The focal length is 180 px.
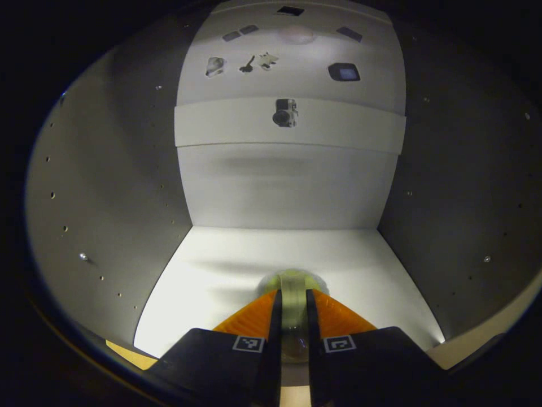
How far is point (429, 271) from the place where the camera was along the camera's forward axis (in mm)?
141

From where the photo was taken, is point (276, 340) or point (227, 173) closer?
point (276, 340)

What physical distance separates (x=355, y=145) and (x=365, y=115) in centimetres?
5.5

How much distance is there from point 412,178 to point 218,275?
30.9 centimetres

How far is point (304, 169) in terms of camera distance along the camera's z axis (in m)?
0.25

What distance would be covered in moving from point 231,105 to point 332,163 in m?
0.17

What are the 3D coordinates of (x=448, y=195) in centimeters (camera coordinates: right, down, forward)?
(19.2, -1.1, 12.5)

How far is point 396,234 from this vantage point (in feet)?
0.76

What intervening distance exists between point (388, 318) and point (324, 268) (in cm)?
11.9

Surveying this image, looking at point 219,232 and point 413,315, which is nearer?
point 413,315

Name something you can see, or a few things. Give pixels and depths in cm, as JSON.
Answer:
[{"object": "pale cabinet", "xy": [283, 186], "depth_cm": 27.0}]

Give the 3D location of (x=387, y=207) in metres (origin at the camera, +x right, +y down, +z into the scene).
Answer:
(0.201, 0.007, 0.268)

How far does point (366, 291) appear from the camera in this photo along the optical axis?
0.581 feet

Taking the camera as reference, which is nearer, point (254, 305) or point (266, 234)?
point (254, 305)

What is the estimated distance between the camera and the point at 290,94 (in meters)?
0.20

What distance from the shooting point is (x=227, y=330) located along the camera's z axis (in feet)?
0.24

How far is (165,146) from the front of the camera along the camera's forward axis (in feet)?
0.72

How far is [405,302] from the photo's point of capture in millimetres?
147
